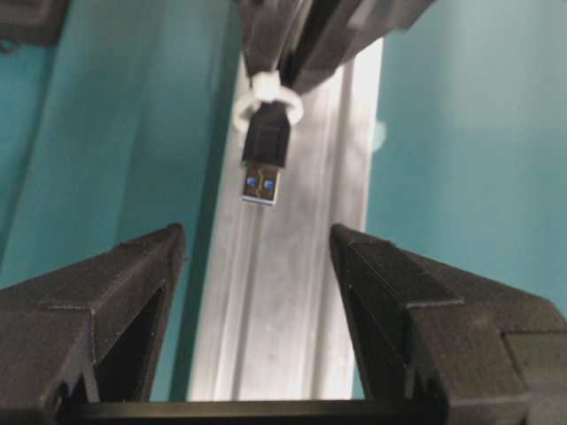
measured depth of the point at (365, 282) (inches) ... 4.5
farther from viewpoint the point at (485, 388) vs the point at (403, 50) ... point at (403, 50)
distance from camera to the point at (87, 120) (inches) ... 10.0
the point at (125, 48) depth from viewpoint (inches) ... 10.4
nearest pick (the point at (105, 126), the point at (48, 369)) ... point at (48, 369)
